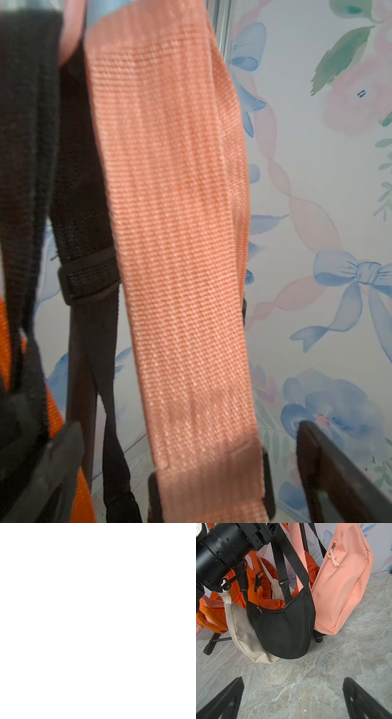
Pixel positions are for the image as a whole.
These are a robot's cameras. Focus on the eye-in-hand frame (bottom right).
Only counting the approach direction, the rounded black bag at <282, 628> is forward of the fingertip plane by 22.9 cm.
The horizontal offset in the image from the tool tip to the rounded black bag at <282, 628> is 4.0 cm to the left.
